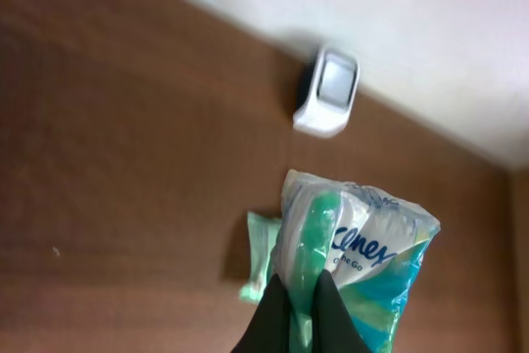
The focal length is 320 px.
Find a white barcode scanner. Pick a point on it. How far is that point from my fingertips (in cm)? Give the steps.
Where the fingertips would meet: pixel (301, 290), depth ≈ 9.5 cm
White barcode scanner: pixel (328, 81), depth ≈ 52.6 cm
Forward = object depth - fingertip depth = 52.6 - 9.5 = 43.1 cm
Right of the fingertips ≈ 4.0 cm
Down from the fingertips ≈ -19.1 cm
Distance = sqrt(forward^2 + right^2 + down^2) = sqrt(43.1^2 + 4.0^2 + (-19.1)^2) = 47.3 cm
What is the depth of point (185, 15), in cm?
48.2
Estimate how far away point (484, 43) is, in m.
0.521
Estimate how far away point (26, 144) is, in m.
0.352
